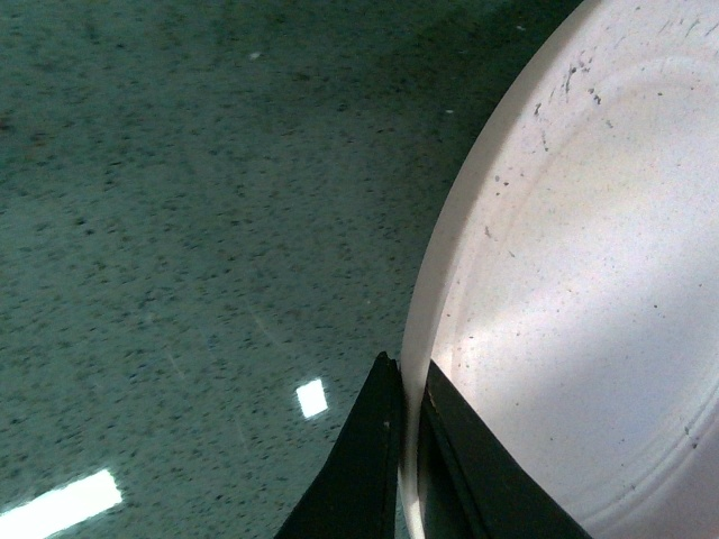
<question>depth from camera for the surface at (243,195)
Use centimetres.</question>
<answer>19.6 cm.</answer>
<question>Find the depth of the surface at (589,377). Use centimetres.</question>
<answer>14.0 cm.</answer>
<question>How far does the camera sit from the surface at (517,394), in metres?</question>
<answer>0.127 m.</answer>
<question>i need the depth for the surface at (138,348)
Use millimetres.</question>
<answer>187 mm.</answer>
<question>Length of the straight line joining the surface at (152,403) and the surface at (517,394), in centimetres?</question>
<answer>15.1 cm.</answer>
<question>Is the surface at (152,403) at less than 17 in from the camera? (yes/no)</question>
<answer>Yes.</answer>
